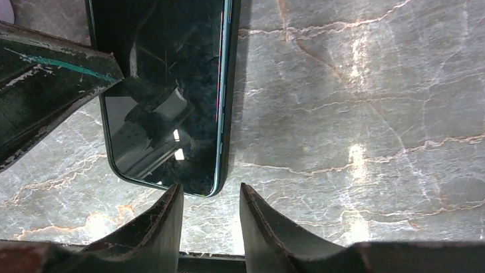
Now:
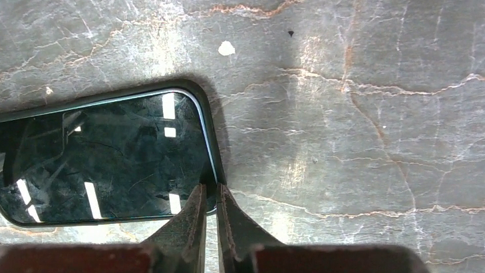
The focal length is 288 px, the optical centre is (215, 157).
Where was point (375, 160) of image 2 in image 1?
[343, 103]
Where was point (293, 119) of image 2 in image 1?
[250, 79]
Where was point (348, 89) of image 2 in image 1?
[293, 36]
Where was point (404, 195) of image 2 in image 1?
[387, 136]
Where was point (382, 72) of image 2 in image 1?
[320, 11]
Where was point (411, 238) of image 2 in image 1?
[412, 183]
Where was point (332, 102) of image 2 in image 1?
[281, 53]
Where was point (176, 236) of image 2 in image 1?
on the gripper
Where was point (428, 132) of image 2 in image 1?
[390, 61]
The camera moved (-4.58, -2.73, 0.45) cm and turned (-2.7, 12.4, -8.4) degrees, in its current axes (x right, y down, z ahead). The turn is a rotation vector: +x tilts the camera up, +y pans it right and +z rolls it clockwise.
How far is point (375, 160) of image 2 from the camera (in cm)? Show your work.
Match in image 1: (343, 103)
Lens distortion: small
Corrected for the turn = (343, 103) rotated by (2.7, -12.4, 8.4) degrees = (282, 107)
Disparity in x = 282 - 375 = -93 px
Pixels from centre = 282 - 215 = 67 px
Depth = (focal length × move right - pixels from centre × move ahead) / disparity = (288 × (-4.58) - 67 × 0.45) / (-93) = (-1319.04 - 30.15) / (-93) = -1349.19 / (-93) = 14.5 cm
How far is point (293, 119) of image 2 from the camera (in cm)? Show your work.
Match in image 1: (250, 79)
Lens distortion: small
Corrected for the turn = (250, 79) rotated by (2.7, -12.4, 8.4) degrees = (200, 66)
Disparity in x = 200 - 293 = -93 px
Pixels from centre = 200 - 215 = -15 px
Depth = (focal length × move right - pixels from centre × move ahead) / disparity = (288 × (-4.58) - (-15) × 0.45) / (-93) = (-1319.04 - (-6.75)) / (-93) = -1312.29 / (-93) = 14.1 cm
